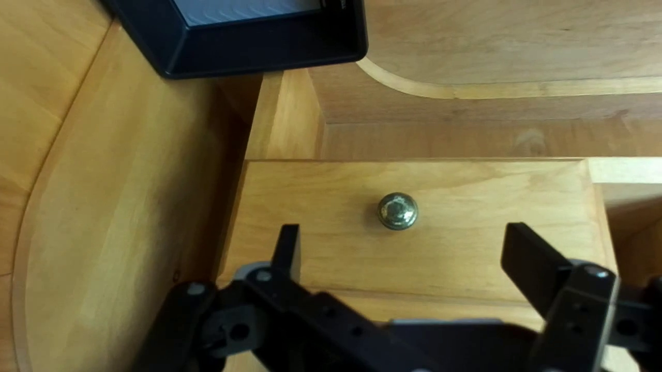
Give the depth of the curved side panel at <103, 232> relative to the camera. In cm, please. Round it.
About 26 centimeters.
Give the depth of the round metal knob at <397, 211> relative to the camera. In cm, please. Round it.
About 21 centimeters.
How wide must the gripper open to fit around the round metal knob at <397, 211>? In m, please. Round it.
About 0.02 meters, judging by the image.
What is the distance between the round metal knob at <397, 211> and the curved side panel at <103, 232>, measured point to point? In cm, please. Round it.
20 centimeters
